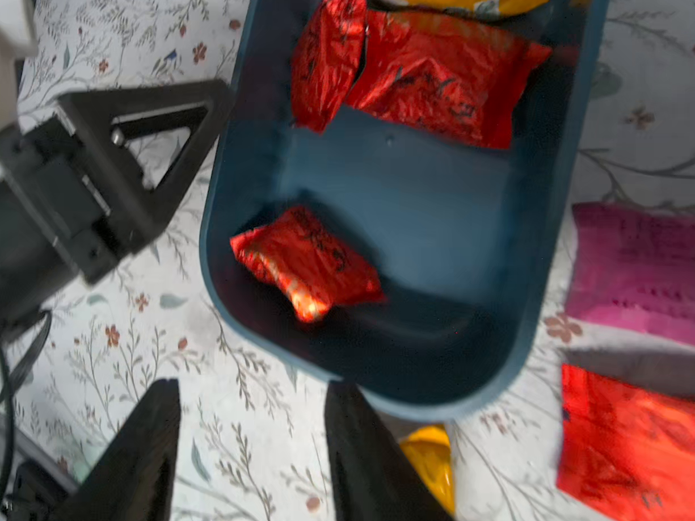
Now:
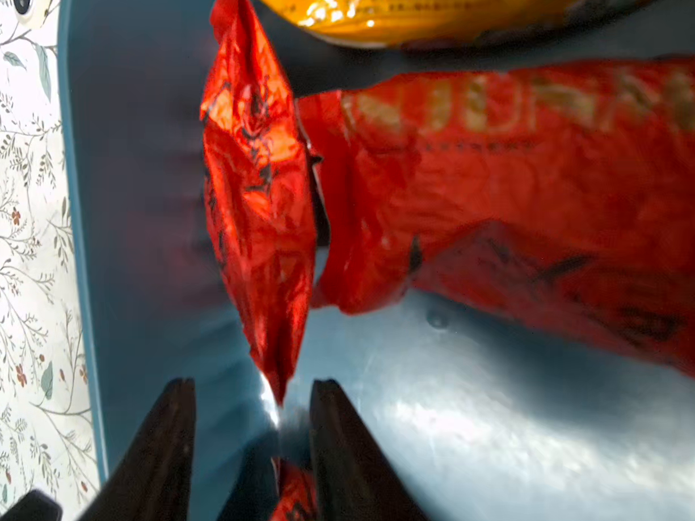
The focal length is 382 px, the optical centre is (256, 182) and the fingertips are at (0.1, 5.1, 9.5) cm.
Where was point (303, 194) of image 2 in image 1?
[358, 48]
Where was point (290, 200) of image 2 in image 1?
[351, 49]
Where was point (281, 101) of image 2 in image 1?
[360, 8]
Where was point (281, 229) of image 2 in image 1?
[344, 59]
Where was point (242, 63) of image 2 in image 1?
out of view
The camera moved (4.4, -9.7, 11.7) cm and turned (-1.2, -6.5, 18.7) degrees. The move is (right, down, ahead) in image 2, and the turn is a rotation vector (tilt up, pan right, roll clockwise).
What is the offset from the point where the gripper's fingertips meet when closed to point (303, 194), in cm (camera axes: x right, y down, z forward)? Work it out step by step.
Match in image 1: (358, 48)
Lens distortion: small, but non-square pixels can throw off triangulation
Estimated depth ≈ 8.7 cm
Right of the camera = (x − centre x) × depth / focal length = (303 − 256) × 8.7 / 382 = 1.1 cm
Down from the camera = (y − centre y) × depth / focal length = (194 − 182) × 8.7 / 382 = 0.3 cm
From the fingertips = (right, down, depth) − fingertips = (1.1, 0.3, 8.7) − (0.1, 5.1, 9.5) = (1.0, -4.8, -0.8) cm
Would closing now pinch that exact spot? no
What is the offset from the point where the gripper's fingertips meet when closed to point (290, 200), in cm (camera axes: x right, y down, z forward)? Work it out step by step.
Match in image 1: (351, 49)
Lens distortion: small, but non-square pixels can throw off triangulation
Estimated depth ≈ 8.8 cm
Right of the camera = (x − centre x) × depth / focal length = (290 − 256) × 8.8 / 382 = 0.8 cm
Down from the camera = (y − centre y) × depth / focal length = (200 − 182) × 8.8 / 382 = 0.4 cm
From the fingertips = (right, down, depth) − fingertips = (0.8, 0.4, 8.8) − (0.1, 5.1, 9.5) = (0.7, -4.7, -0.7) cm
Would closing now pinch that exact spot? no
